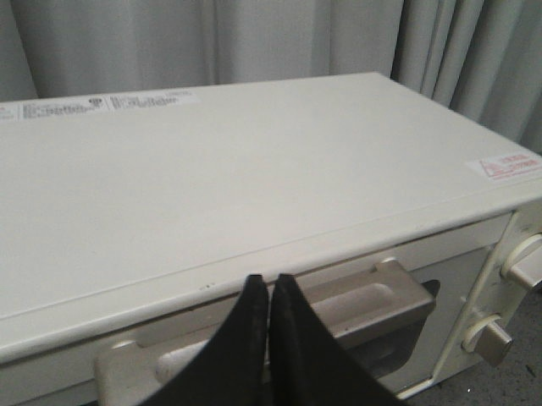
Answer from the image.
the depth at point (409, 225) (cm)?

The camera is 19.5 centimeters from point (409, 225).

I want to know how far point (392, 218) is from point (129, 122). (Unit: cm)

About 17.0 centimeters.

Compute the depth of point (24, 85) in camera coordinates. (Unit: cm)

It's about 38.1 centimeters away.

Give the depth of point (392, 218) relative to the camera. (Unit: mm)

Somewhere near 196 millimeters.

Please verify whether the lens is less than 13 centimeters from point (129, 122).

no

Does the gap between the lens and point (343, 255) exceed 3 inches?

yes

